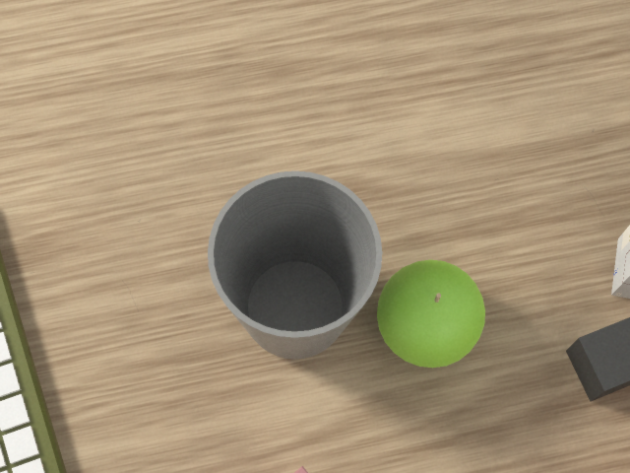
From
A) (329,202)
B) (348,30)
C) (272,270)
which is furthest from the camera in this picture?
(348,30)

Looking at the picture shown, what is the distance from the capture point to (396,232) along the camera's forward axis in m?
0.698

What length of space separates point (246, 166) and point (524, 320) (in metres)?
0.193

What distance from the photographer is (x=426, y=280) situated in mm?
632

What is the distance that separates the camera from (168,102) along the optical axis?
723 mm

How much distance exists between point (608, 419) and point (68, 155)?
0.360 m

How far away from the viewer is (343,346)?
67.5 cm

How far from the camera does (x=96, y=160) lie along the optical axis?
710mm

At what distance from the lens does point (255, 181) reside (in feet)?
1.940

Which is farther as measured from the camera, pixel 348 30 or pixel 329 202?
pixel 348 30

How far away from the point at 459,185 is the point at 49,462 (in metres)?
0.291

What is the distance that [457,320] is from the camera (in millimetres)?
627

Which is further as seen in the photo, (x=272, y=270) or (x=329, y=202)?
(x=272, y=270)

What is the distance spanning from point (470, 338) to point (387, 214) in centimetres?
10.6

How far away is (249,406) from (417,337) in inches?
4.29

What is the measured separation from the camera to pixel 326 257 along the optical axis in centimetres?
66.8

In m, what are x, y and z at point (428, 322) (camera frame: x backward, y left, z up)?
(-0.625, -0.062, -0.047)

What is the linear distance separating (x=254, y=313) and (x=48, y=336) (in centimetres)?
12.1

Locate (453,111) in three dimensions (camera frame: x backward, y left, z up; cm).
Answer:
(-72.4, -8.7, 7.8)

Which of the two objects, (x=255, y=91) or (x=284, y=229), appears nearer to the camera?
(x=284, y=229)

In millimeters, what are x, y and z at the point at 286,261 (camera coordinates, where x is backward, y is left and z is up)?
(-686, 17, -15)

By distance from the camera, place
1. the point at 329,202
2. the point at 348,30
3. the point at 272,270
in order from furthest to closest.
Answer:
the point at 348,30
the point at 272,270
the point at 329,202

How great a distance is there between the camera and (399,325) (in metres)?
0.631
